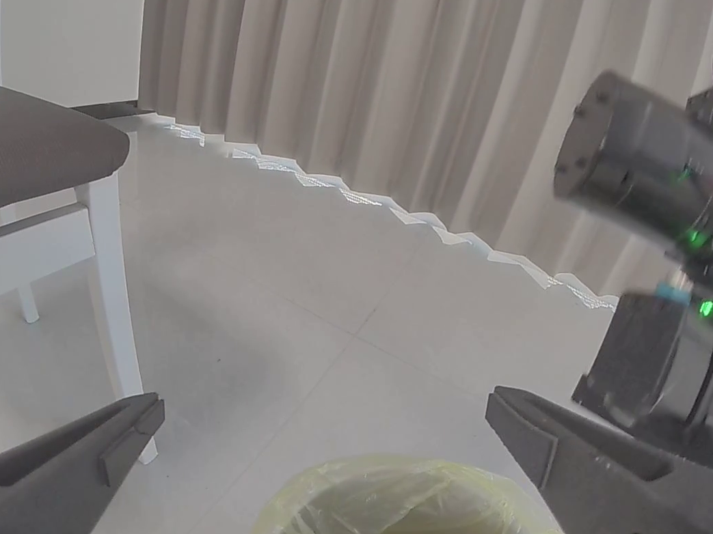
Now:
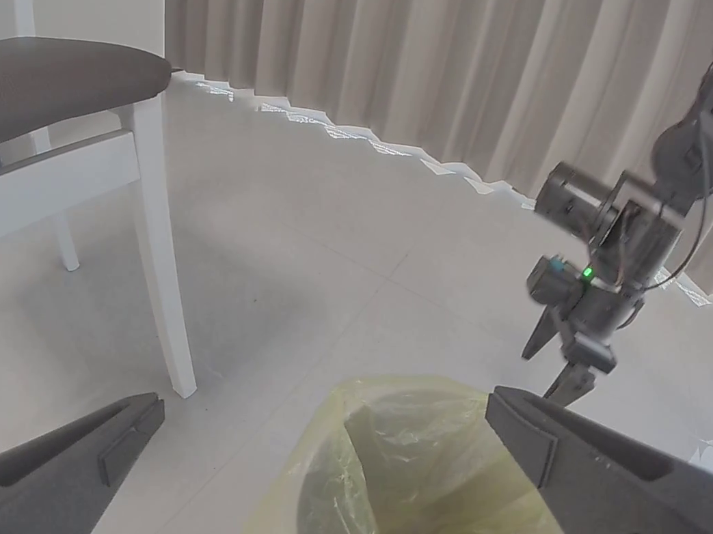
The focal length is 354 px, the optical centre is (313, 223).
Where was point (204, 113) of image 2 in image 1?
[173, 158]
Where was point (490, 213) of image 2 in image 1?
[457, 264]
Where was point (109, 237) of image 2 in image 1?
[71, 287]
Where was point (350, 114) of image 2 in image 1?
[321, 162]
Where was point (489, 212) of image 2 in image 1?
[456, 264]
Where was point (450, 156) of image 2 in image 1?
[417, 207]
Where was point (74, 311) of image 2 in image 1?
[34, 365]
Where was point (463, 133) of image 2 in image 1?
[430, 184]
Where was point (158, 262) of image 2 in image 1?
[117, 334]
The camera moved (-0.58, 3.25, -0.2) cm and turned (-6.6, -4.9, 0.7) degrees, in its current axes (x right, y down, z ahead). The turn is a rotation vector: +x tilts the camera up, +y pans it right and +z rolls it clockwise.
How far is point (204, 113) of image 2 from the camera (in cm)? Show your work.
Match in image 1: (173, 158)
Lens distortion: too large to triangulate
Estimated depth ≈ 146.7 cm
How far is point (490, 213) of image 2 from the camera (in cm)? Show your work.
Match in image 1: (457, 264)
Lens distortion: too large to triangulate
Estimated depth ≈ 107.5 cm
